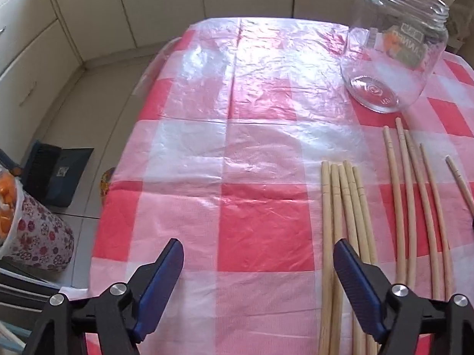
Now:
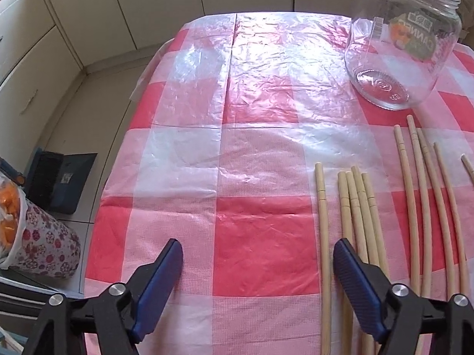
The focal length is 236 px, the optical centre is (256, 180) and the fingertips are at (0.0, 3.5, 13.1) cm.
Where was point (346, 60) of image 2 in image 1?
[342, 66]
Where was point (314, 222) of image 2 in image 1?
[309, 207]
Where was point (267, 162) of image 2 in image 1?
[268, 154]
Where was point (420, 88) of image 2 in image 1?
[409, 93]
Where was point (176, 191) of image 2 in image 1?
[184, 177]
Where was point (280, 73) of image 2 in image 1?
[280, 76]
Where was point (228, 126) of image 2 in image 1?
[232, 121]
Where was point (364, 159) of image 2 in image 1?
[355, 155]
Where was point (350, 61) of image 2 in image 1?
[345, 67]
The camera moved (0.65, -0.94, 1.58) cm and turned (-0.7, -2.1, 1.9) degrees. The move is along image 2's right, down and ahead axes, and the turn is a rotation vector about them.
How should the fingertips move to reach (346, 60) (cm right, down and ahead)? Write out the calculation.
Match in image 1: (342, 66)
Lens distortion: too large to triangulate
Estimated depth ≈ 17.8 cm
Right of the camera ≈ 8.0 cm
Down from the camera ≈ -10.6 cm
From the fingertips = (right, down, depth) − fingertips = (8.0, -10.6, 17.8) − (0.0, 3.5, 13.1) = (8.0, -14.1, 4.7) cm
Is that point where the fingertips would close? no
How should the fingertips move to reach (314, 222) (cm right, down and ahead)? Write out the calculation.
Match in image 1: (309, 207)
Lens distortion: small
Corrected for the turn = (309, 207) rotated by (0.7, 2.1, -1.9) degrees = (319, 202)
Parallax in y = 202 − 222 = -20 px
Pixels from centre = 202 − 180 = 22 px
Depth = (focal length × move down − pixels from centre × move ahead) / parallax = (236 × (-0.94) − 22 × 1.58) / (-20) = (-221.84 − 34.76) / (-20) = -256.6 / (-20) = 12.8 cm
Right of the camera = (x − centre x) × depth / focal length = (314 − 256) × 12.8 / 236 = 3.1 cm
Down from the camera = (y − centre y) × depth / focal length = (222 − 180) × 12.8 / 236 = 2.3 cm
From the fingertips = (right, down, depth) − fingertips = (3.1, 2.3, 12.8) − (0.0, 3.5, 13.1) = (3.1, -1.2, -0.3) cm
Is that point where the fingertips would close? maybe
